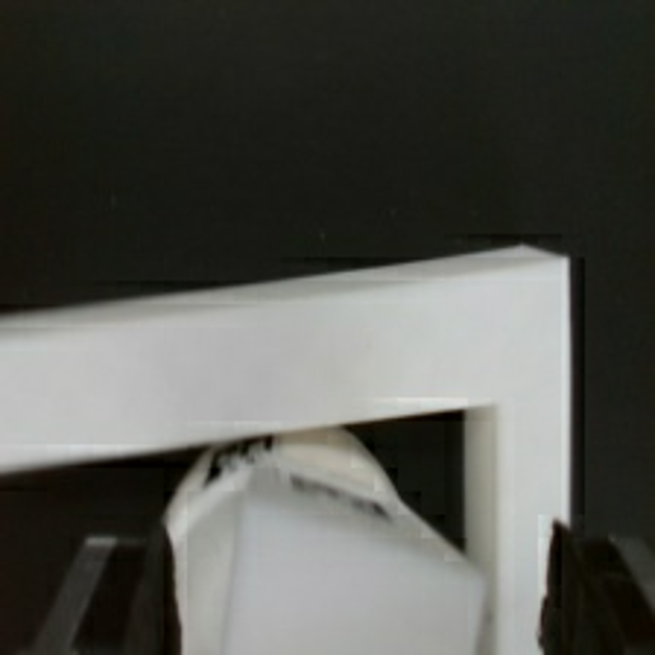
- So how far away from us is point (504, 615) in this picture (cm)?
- 13.2 cm
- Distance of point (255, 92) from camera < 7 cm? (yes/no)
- No
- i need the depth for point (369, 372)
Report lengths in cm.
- 12.2 cm
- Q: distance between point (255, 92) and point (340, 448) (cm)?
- 6.7 cm
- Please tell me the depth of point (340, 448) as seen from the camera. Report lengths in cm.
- 13.3 cm
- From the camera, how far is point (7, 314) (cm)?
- 14.6 cm
